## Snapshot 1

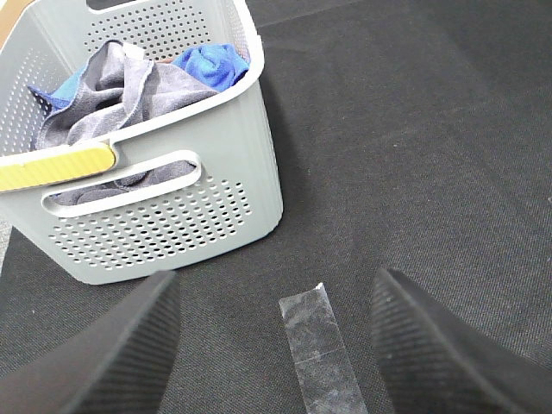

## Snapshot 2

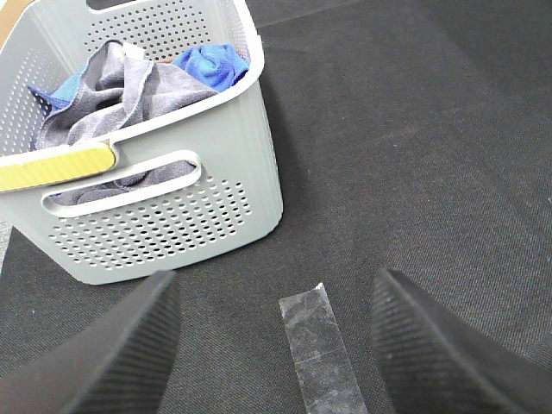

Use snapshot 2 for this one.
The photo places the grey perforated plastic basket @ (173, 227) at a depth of 39 cm.
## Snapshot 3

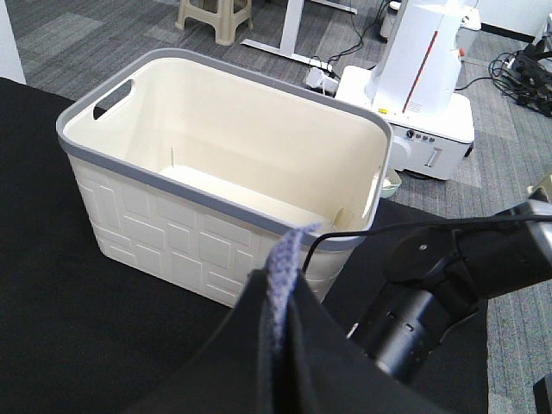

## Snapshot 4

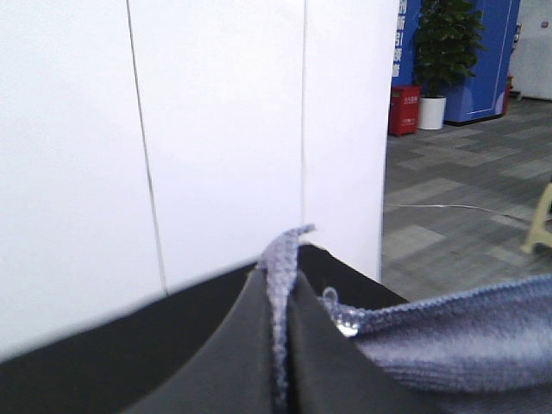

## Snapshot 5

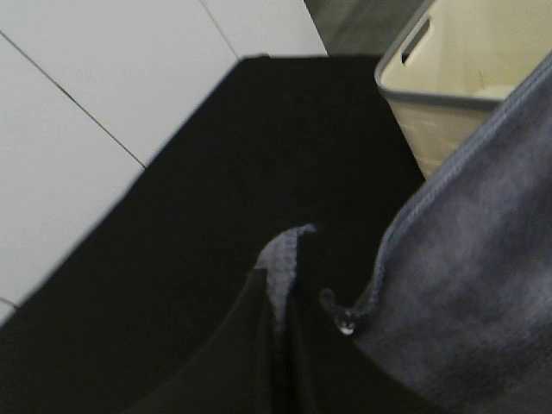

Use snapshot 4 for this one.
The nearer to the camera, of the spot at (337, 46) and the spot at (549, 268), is the spot at (337, 46).
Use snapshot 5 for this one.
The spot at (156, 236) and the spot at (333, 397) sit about 80 cm from each other.
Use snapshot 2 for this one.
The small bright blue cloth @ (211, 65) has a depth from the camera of 51 cm.
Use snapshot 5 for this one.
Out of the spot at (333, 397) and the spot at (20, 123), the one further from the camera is the spot at (20, 123).
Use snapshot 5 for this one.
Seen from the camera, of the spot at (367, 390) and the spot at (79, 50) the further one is the spot at (79, 50).
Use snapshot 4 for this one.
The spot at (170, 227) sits 86 cm from the camera.
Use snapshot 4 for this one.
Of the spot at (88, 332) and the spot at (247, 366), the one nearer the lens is the spot at (247, 366).
